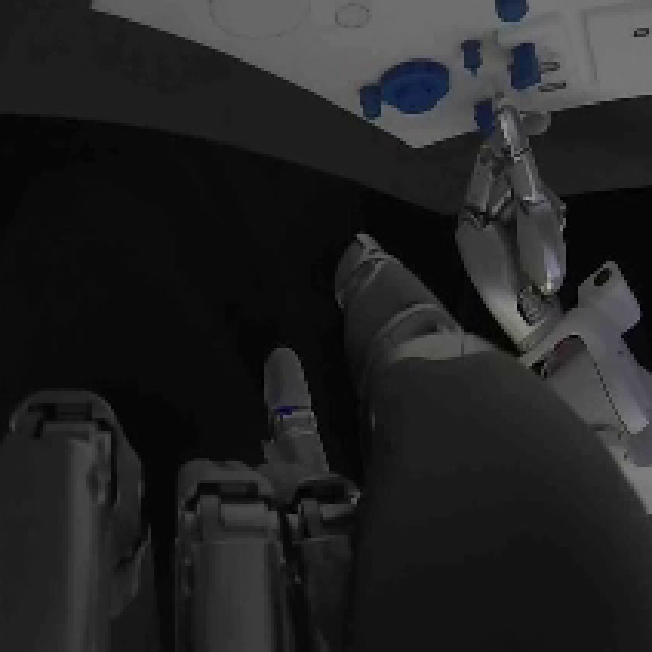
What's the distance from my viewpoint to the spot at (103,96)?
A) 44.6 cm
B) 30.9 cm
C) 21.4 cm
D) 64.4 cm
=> B)
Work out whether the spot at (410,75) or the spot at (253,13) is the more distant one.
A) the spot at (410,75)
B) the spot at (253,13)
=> A)
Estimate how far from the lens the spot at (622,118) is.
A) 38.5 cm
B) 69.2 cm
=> A)
